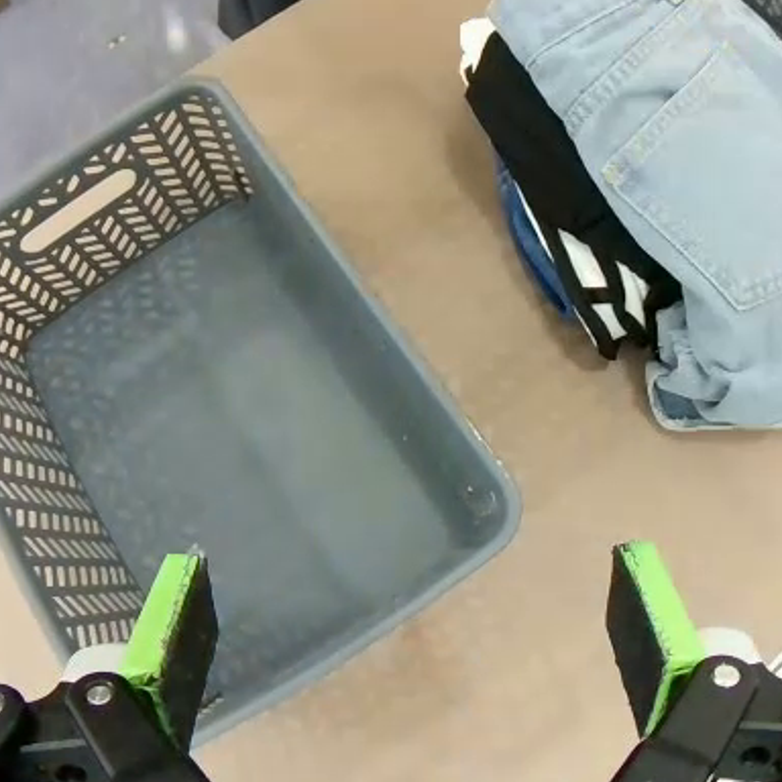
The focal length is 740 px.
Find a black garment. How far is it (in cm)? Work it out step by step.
Location: (532, 143)
Opposite edges: (482, 55), (655, 343)
Size in the image = √((655 - 482)² + (343 - 55)²) = 336 px
True size ≈ 20.2 cm
Distance from the camera = focal length × true size / size in the image = 740 × 20.2 / 336 = 44.5 cm
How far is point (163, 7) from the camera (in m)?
1.719
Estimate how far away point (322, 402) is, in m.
0.455
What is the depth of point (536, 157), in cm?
40.5
